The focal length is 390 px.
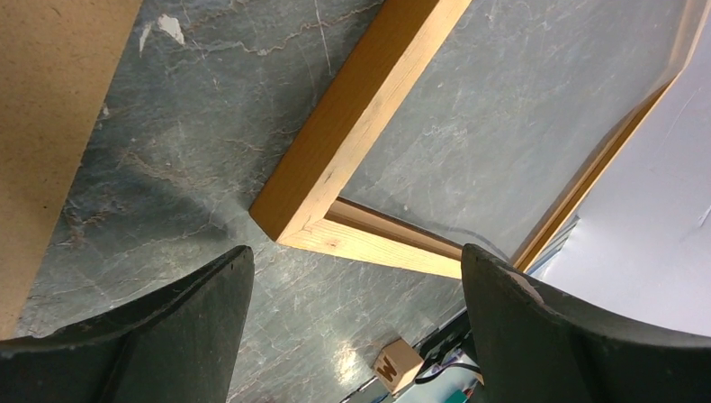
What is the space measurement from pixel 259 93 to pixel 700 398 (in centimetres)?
12.1

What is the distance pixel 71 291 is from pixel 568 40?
11.34 inches

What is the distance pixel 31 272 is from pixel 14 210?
2.0cm

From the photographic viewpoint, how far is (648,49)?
0.372 metres

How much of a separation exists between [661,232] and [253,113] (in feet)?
2.208

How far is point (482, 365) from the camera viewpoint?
12.1cm

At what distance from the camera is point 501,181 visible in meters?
0.310

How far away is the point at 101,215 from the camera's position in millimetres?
112

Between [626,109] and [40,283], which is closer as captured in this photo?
[40,283]

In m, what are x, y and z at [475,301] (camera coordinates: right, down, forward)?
(0.040, 0.033, 0.127)

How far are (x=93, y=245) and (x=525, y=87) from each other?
9.46 inches

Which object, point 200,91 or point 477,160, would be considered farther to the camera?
point 477,160

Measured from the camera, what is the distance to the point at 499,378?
106mm

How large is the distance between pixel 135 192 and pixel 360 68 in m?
0.082

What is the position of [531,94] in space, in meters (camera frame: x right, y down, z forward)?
(0.116, -0.071, 0.254)

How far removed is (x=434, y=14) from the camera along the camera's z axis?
0.412 ft

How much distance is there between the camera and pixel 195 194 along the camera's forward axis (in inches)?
5.08

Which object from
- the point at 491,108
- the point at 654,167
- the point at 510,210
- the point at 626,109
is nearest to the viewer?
the point at 491,108

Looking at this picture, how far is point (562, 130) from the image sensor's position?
1.108 ft

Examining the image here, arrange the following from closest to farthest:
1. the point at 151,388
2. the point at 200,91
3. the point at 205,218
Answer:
1. the point at 151,388
2. the point at 200,91
3. the point at 205,218

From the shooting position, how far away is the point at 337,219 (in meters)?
0.163

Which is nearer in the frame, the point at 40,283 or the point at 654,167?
the point at 40,283

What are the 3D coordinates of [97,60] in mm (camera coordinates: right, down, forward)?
(-57, -31, 86)
